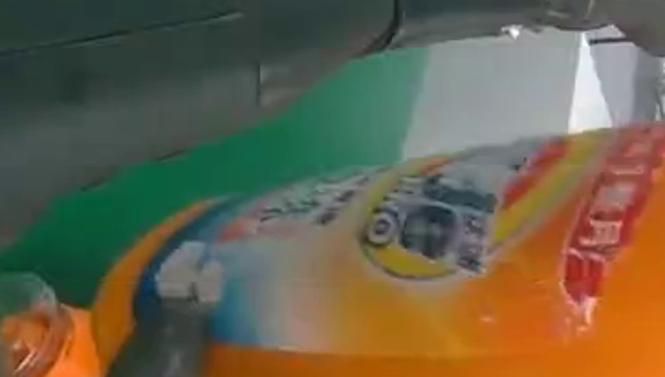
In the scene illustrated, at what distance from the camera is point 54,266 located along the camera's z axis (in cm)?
49.0

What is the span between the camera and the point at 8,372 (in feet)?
1.271

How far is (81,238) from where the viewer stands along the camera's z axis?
0.506 metres

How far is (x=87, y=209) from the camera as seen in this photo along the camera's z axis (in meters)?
0.512

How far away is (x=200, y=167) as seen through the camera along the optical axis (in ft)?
1.929
